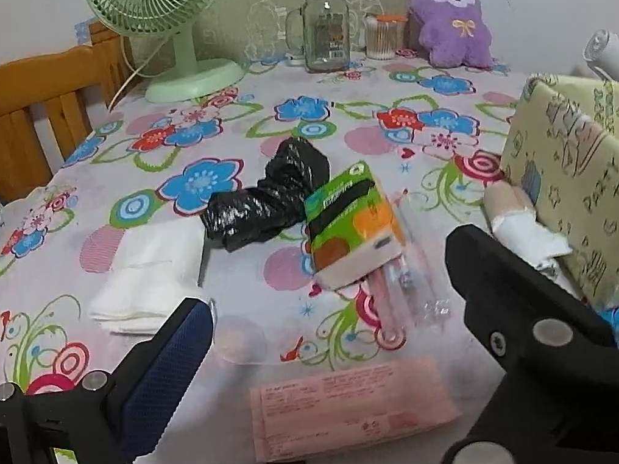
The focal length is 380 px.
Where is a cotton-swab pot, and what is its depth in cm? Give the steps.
Position in the image: (384, 35)
Opposite edges: (365, 37), (404, 37)
Size in the image = 404 − 365 = 39 px
Real size ≈ 6.9 cm
Distance = focal length × real size / size in the image = 380 × 6.9 / 39 = 67.2 cm
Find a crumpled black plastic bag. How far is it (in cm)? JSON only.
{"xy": [265, 202], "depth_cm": 25.3}
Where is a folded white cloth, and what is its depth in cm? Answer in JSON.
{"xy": [149, 275], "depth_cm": 19.0}
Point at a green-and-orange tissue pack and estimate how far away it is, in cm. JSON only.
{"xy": [356, 232], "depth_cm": 20.6}
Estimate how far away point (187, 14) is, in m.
0.429
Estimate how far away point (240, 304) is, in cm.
20.9
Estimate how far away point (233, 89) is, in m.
0.533
